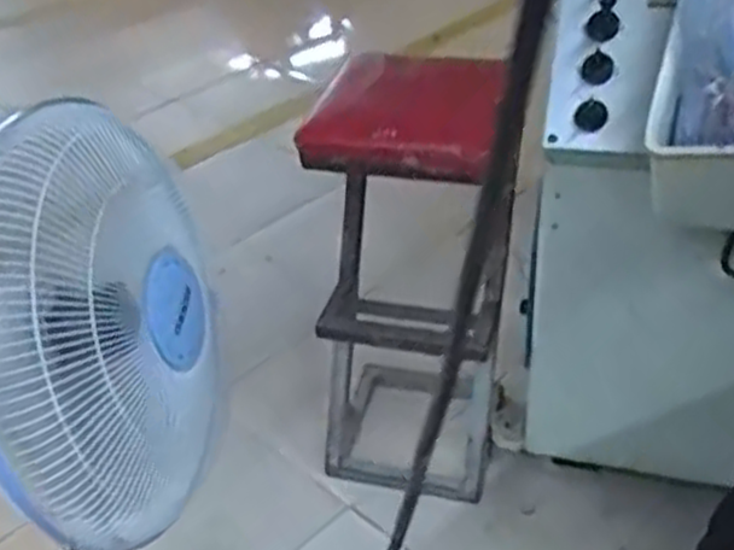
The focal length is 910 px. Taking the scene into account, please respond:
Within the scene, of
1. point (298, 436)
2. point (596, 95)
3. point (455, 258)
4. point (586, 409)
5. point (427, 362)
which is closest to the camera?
point (596, 95)

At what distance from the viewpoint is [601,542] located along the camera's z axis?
148.9 cm

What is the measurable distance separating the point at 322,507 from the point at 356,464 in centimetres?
10.1

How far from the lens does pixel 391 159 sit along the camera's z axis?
4.086 feet

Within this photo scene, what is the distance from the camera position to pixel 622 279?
1.25 m

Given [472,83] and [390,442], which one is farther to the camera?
[390,442]

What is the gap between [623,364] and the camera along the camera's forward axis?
1.34 meters

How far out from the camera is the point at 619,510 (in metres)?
1.53

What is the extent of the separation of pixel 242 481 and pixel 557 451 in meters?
0.54

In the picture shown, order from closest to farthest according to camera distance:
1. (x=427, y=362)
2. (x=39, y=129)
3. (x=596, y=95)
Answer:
(x=39, y=129) → (x=596, y=95) → (x=427, y=362)

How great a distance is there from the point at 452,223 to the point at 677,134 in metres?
1.07

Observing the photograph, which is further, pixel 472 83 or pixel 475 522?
pixel 475 522

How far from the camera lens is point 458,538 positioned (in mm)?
1527

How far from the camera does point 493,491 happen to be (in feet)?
5.23

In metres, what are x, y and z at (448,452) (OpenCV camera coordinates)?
(0.142, 0.310, 1.582)

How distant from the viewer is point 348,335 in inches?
58.59

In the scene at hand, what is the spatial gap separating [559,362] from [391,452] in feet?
1.33

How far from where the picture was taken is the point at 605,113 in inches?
44.87

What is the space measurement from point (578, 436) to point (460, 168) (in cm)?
51.2

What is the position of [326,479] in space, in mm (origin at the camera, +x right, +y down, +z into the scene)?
(-71, 361, 1594)

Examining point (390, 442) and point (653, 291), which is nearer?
point (653, 291)

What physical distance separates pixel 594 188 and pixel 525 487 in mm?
634

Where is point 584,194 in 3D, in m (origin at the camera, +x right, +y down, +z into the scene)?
(0.288, -0.106, 1.209)
